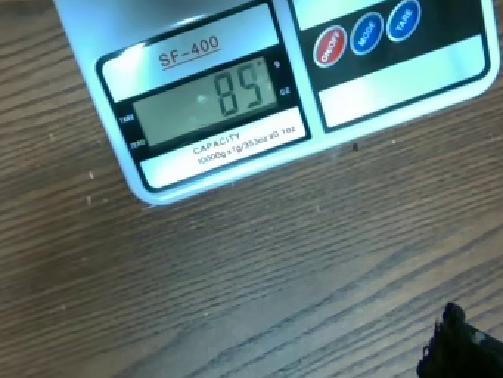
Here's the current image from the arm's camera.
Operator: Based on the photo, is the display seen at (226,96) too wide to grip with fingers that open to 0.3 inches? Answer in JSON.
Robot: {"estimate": true}
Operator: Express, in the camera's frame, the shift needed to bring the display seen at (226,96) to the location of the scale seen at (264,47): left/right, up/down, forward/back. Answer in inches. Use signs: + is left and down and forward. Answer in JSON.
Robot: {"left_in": -0.6, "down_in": -0.7, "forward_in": -0.2}
